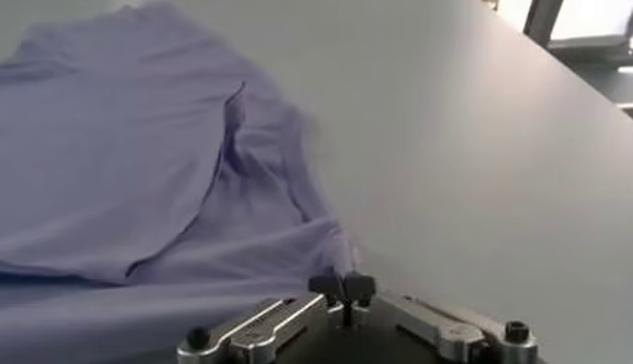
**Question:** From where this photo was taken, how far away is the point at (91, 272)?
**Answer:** 25.0 cm

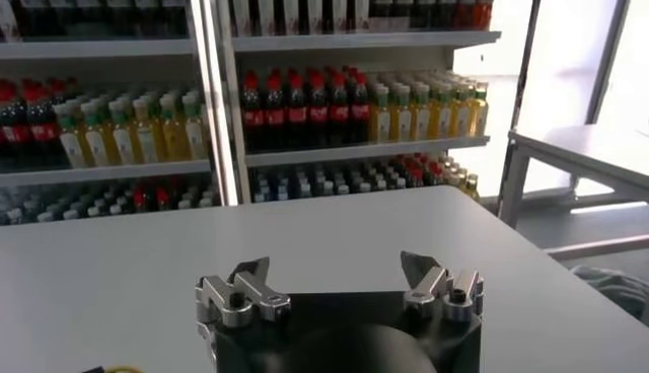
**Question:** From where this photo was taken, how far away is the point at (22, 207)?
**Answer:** 111.9 cm

